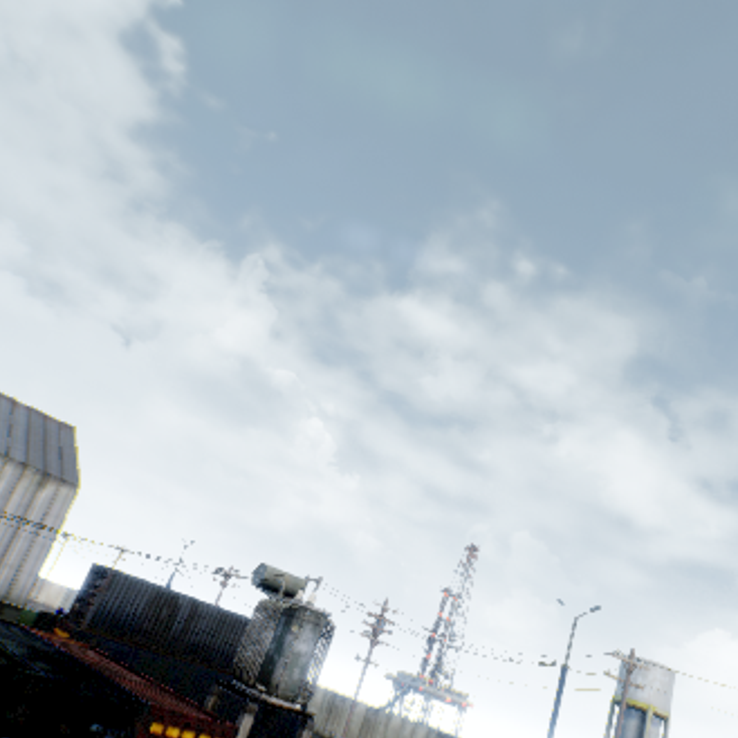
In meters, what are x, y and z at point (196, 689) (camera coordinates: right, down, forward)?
(-8.01, 15.50, 35.71)

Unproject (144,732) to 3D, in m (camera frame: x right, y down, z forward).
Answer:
(-5.17, 8.66, 17.75)

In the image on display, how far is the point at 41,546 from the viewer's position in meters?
57.3

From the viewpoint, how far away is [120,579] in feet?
120

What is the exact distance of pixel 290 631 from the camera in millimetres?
22685

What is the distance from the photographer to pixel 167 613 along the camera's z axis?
37831 mm

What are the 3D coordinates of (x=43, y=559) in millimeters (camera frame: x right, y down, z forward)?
(-23987, 14474, 57055)

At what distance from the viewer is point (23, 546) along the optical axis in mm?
56479

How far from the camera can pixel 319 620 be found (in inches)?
900

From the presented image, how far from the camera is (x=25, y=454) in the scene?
59.9 m

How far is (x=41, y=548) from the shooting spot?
57197mm

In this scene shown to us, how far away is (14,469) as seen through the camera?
5772 cm
